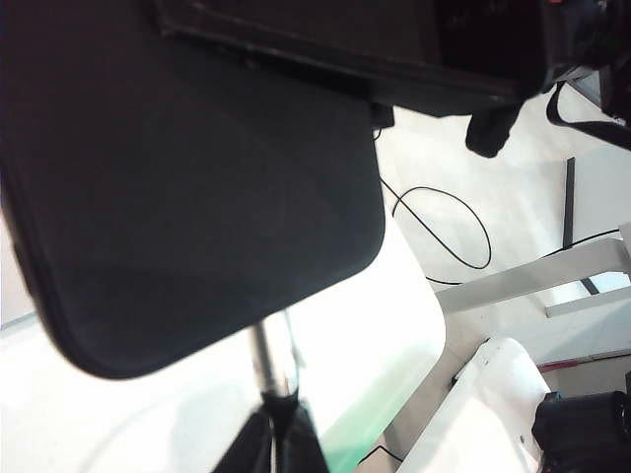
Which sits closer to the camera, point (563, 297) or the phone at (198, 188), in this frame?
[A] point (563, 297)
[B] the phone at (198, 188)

B

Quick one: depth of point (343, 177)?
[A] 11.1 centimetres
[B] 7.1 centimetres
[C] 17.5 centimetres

A

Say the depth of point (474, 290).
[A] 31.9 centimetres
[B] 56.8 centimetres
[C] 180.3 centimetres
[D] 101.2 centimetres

D

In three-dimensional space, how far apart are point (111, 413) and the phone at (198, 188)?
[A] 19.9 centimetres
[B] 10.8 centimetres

A

